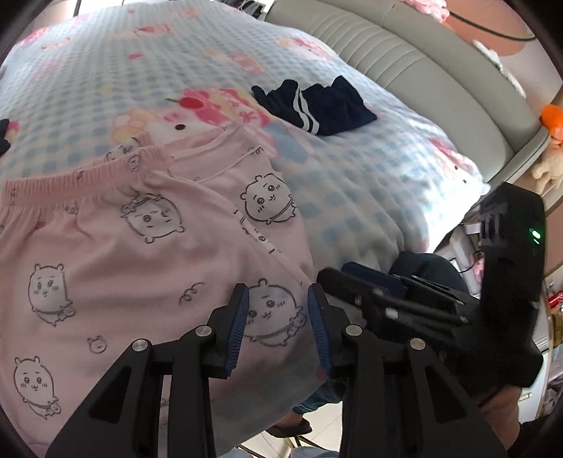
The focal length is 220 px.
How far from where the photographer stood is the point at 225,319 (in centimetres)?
8.5

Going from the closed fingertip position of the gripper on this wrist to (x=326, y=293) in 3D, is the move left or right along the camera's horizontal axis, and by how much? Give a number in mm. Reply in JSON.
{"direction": "right", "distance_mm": 35}

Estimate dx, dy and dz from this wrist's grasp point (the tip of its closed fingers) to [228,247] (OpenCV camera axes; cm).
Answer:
(-2.9, -2.6, 0.0)

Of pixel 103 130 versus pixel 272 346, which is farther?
pixel 103 130

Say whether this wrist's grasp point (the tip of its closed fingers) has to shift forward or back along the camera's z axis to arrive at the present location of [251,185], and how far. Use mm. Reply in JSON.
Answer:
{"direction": "forward", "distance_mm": 27}

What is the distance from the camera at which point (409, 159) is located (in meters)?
0.29

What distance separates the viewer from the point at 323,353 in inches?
2.92

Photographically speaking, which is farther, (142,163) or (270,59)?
(270,59)

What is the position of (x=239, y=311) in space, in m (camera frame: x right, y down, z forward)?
(-0.017, 0.035, 0.094)

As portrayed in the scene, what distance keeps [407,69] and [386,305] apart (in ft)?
2.69

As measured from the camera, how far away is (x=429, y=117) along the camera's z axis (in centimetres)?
49.4

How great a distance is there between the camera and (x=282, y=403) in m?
0.12

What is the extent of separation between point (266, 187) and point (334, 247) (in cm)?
7.3

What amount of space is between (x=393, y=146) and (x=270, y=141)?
21.9 centimetres

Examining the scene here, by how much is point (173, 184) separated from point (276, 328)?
0.361ft

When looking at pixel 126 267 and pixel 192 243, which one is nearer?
pixel 126 267

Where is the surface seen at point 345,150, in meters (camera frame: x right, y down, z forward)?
(0.098, -0.116, 0.279)

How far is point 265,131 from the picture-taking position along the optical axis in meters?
0.23

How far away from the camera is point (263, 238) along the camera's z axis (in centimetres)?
14.3

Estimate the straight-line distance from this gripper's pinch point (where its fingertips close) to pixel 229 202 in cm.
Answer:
6.6

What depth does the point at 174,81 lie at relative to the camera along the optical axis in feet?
0.77

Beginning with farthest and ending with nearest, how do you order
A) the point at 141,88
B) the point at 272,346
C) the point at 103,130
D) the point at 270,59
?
the point at 270,59
the point at 141,88
the point at 103,130
the point at 272,346

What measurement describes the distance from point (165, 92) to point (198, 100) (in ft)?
0.17

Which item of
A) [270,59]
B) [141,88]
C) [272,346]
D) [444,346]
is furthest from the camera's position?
[270,59]

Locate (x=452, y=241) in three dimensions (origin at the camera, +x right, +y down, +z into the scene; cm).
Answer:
(48.7, 2.1, 45.4)

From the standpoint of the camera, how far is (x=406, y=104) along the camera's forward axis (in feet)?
1.74

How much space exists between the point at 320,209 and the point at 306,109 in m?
0.23
